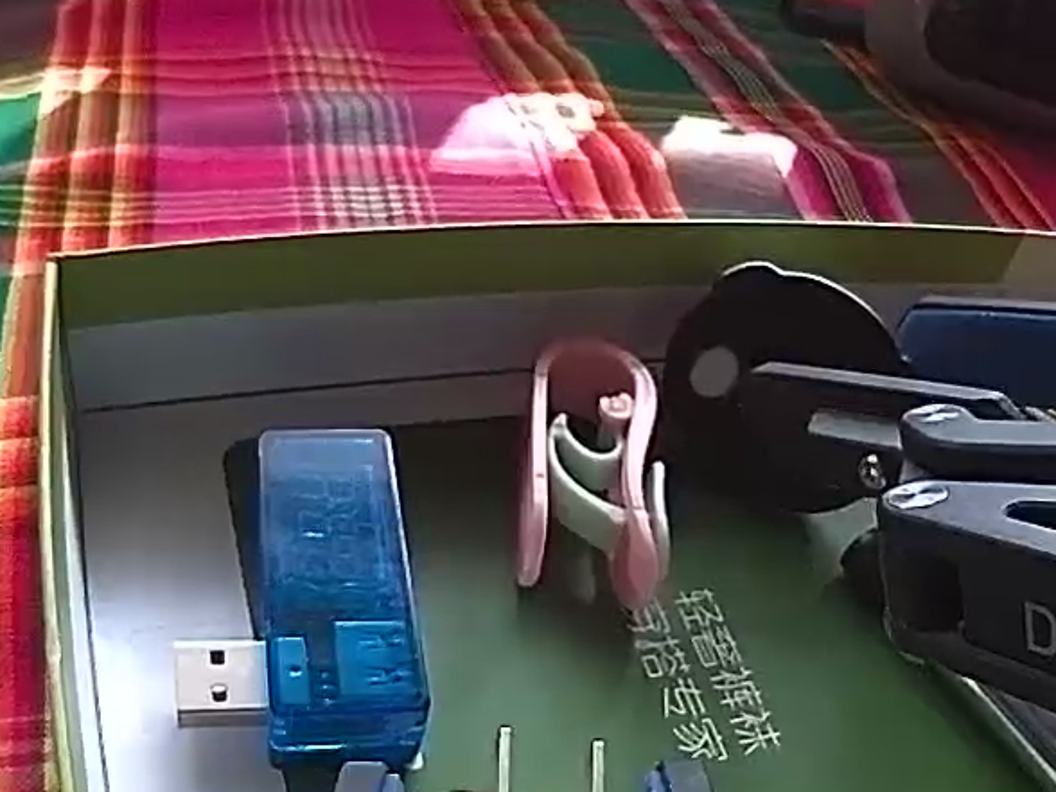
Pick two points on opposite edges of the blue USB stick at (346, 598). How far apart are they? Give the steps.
Real size ≈ 2.1 cm
Edge pixels: (263, 602), (412, 595)
Size in pixels = √((412 − 263)² + (602 − 595)²) = 149 px
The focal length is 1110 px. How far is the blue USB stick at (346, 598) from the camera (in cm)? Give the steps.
Distance from the camera = focal length × real size ÷ size in pixels = 1110 × 2.1 ÷ 149 = 15.6 cm
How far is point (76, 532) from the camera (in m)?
0.161
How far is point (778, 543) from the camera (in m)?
0.196
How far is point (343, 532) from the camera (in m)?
0.160
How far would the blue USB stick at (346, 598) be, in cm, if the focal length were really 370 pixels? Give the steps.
Distance from the camera = focal length × real size ÷ size in pixels = 370 × 2.1 ÷ 149 = 5.2 cm
